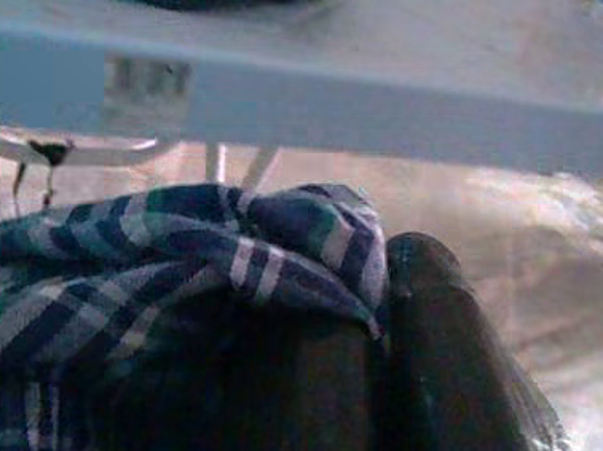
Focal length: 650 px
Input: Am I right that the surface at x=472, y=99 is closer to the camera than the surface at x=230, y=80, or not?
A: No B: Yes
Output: A: No
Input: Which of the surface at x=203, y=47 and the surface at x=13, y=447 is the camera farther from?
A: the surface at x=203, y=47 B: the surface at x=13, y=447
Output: A: the surface at x=203, y=47
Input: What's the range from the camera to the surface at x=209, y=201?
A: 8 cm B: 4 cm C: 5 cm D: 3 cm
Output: A: 8 cm
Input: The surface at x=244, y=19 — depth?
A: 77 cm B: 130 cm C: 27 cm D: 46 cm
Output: C: 27 cm
